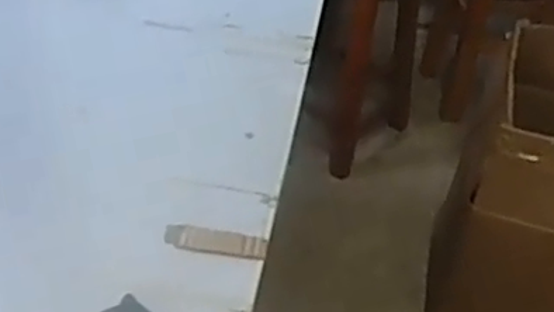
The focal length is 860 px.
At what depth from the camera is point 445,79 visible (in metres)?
2.245

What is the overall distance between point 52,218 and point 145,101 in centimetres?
17.9

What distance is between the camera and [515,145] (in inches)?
51.92

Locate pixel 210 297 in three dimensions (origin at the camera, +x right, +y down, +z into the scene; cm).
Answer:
(-4.8, 10.2, 61.4)

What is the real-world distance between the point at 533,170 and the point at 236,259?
81.2cm

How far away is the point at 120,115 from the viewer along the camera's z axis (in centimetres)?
76.7

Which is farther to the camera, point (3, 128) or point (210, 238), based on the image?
point (3, 128)

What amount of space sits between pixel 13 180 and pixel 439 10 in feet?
5.917

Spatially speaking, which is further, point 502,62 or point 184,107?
point 502,62

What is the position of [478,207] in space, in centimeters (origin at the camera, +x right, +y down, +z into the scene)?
(32.7, 8.3, 139.3)

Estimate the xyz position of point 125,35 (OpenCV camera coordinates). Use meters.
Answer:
(-0.156, -0.124, 0.877)

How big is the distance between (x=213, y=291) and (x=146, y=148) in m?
0.170

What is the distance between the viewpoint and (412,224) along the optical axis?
6.550 feet

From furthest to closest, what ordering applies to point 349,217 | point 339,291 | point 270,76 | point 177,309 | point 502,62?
point 349,217 → point 339,291 → point 502,62 → point 270,76 → point 177,309

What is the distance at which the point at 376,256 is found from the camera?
195.2 centimetres

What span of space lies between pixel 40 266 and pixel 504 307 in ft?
3.551

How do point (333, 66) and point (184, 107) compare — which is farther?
point (333, 66)

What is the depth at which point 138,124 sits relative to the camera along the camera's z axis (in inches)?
29.91

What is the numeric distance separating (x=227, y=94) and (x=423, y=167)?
127.6 cm

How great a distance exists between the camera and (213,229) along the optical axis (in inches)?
26.17

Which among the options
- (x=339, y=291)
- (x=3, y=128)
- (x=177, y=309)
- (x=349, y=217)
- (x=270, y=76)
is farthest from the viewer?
(x=349, y=217)

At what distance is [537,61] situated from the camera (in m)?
1.577

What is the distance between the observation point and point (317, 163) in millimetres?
1965
